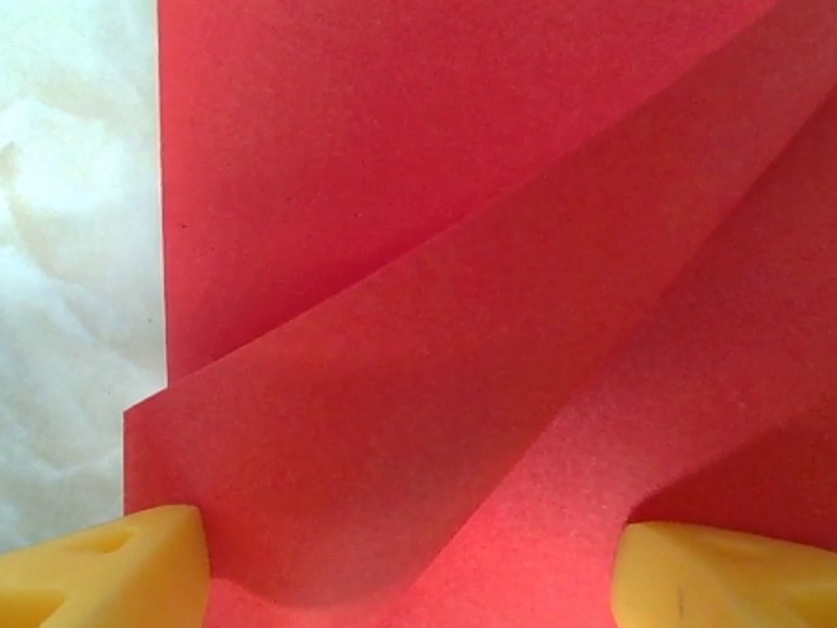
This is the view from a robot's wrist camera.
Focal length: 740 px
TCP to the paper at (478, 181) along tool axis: 1 cm
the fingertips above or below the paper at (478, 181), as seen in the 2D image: below
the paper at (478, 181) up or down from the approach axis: up
